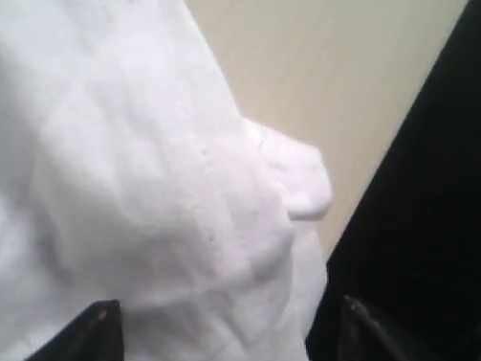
How much must you move, and which ways, to put your fingers on the T-shirt located at x=115, y=191? I need it in cm. Positive means right and up and forward.
[-3.2, +3.1, +2.0]

